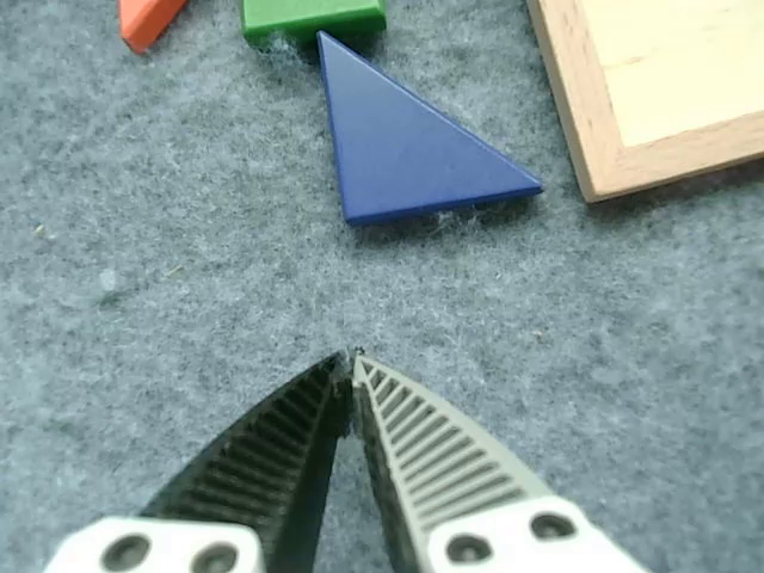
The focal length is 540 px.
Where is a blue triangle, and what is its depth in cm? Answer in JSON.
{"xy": [407, 161], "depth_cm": 12.6}
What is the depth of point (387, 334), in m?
0.134
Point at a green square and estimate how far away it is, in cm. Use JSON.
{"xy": [299, 18], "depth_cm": 13.0}
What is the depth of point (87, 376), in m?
0.141
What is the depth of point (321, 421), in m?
0.107
